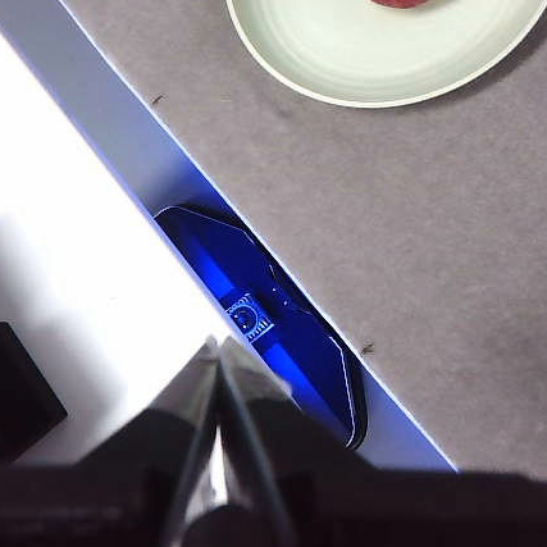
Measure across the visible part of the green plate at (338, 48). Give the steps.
Physical size ≈ 17.9 cm
Edges: (235, 23), (534, 23)
Size in pixels = 534 - 235 = 299 px
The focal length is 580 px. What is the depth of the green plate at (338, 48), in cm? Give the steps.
Distance from the camera = focal length · physical size / size in pixels = 580 · 17.9 / 299 = 34.7 cm
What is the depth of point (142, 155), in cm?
124.7
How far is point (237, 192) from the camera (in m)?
0.385
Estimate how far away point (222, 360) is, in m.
0.118
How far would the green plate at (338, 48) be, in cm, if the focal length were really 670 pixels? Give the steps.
Distance from the camera = focal length · physical size / size in pixels = 670 · 17.9 / 299 = 40.1 cm
